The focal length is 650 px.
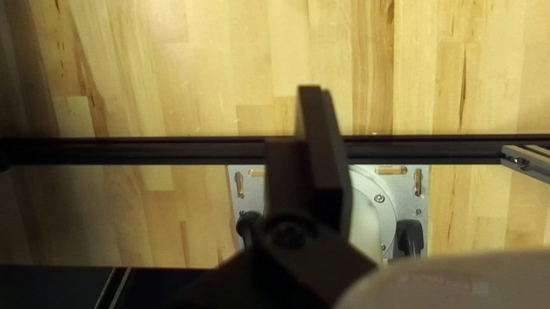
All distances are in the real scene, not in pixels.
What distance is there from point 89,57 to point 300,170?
1.639 ft

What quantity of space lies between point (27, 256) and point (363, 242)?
0.39m

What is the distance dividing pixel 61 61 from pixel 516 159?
411 millimetres

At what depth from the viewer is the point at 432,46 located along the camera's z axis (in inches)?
21.56

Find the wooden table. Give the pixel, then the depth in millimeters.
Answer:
(126, 22), 564 millimeters

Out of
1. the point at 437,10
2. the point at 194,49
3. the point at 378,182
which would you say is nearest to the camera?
the point at 437,10

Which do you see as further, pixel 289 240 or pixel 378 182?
pixel 378 182

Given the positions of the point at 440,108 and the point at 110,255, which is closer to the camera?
the point at 440,108

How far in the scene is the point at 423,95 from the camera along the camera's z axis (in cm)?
57.1

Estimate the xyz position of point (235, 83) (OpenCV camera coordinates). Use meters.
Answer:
(-0.036, -0.065, 0.582)

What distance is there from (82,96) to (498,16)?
14.79 inches

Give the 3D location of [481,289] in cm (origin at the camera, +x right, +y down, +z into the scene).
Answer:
(2.3, 1.5, 7.6)

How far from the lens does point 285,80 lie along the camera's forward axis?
57.7 centimetres

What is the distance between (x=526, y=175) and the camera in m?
0.56

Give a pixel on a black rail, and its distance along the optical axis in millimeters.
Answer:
(151, 150), 610 millimeters

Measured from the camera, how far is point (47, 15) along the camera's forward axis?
568 millimetres

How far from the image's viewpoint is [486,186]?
1.991 feet

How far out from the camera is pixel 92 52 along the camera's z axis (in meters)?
0.58

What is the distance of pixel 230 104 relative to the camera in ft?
1.95
